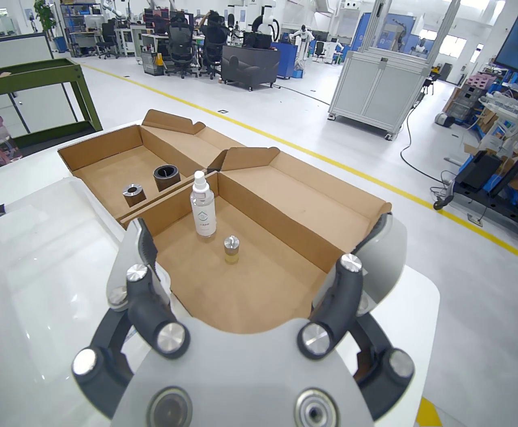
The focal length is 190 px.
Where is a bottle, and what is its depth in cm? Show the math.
Position in the image: (204, 210)
Edges: (191, 205), (214, 203)
Size in the image = sqrt((214 - 191)**2 + (205 - 203)**2) = 23 px
Real size ~ 3.8 cm
Depth = focal length * real size / size in the image = 190 * 3.8 / 23 = 31.4 cm
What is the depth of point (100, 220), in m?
0.381
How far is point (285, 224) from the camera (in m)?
0.362
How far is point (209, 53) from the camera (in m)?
3.605
